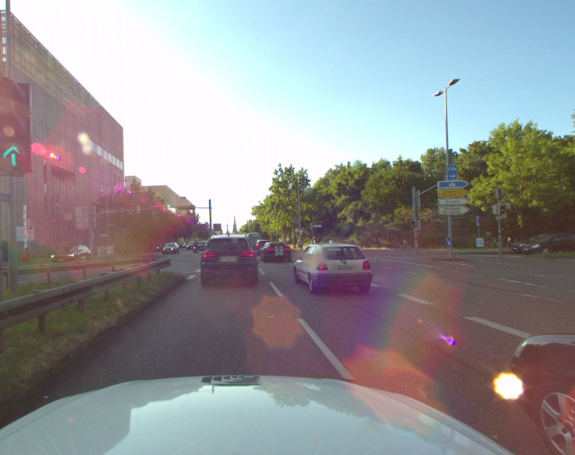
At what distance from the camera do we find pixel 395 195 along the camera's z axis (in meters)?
49.6

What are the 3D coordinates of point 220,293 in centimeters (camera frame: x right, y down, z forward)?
(-210, 198, 1075)

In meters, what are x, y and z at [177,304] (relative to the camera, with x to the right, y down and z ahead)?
(-2.82, 1.92, 8.73)

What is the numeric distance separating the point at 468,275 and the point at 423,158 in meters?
66.1

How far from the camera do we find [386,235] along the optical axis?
4892 cm

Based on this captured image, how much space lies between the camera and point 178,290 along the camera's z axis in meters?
11.3

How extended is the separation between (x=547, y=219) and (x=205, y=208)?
37.0 metres

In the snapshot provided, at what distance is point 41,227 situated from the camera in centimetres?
3978

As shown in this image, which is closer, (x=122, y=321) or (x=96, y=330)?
(x=96, y=330)

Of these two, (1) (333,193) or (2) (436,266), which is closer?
(2) (436,266)

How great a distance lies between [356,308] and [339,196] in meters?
59.3

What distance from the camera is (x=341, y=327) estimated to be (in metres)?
6.61

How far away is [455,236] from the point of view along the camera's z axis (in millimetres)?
46297

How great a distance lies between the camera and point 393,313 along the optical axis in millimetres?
7828

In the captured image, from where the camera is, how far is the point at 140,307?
24.1 ft

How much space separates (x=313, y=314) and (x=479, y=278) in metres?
8.94

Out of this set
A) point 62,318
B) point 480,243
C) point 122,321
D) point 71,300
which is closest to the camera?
point 71,300

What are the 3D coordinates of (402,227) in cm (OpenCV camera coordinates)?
(1425, 12, 4961)

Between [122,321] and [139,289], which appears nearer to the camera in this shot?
[122,321]

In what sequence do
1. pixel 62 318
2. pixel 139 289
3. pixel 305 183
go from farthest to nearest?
pixel 305 183
pixel 139 289
pixel 62 318

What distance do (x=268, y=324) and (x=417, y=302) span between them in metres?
4.17

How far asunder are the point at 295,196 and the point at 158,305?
42.3 m

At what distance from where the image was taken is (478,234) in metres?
46.6
